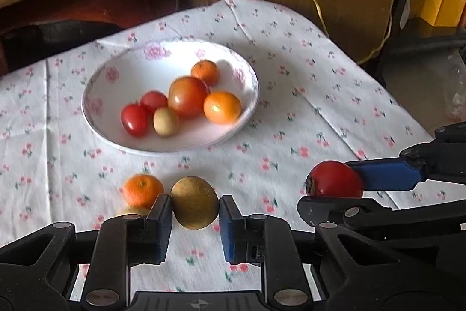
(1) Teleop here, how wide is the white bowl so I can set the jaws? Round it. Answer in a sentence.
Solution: The physical width of the white bowl comes out to 18 centimeters.
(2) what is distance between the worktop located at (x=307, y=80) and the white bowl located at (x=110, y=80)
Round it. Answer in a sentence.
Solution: The direct distance between the worktop and the white bowl works out to 24 centimeters.
